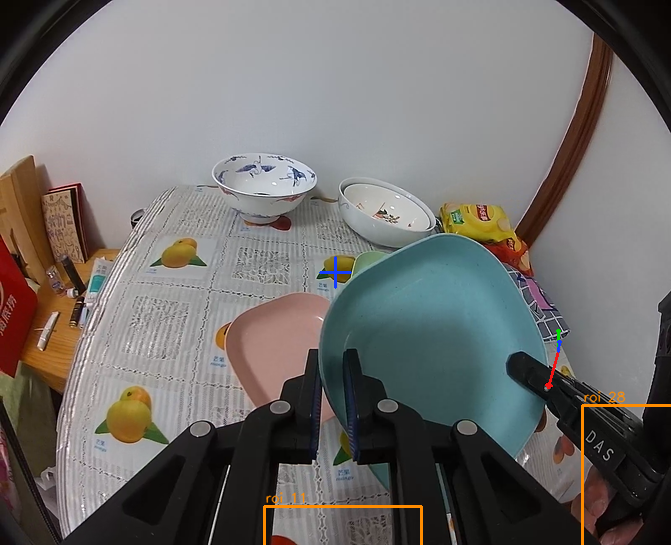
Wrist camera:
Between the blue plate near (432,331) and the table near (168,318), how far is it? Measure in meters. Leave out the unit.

0.277

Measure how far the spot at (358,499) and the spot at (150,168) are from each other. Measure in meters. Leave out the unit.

0.661

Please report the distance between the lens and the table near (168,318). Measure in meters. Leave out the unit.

0.260

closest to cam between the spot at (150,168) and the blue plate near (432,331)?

blue plate near (432,331)

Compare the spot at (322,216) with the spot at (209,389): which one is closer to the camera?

spot at (209,389)

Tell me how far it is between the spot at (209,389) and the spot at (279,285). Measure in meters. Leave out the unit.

0.163

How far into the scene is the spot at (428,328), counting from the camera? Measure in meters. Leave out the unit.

0.146

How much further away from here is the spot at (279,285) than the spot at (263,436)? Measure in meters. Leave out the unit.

0.274

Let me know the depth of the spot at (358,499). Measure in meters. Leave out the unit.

0.185

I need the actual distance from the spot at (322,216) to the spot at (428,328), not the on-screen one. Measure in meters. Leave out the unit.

0.383

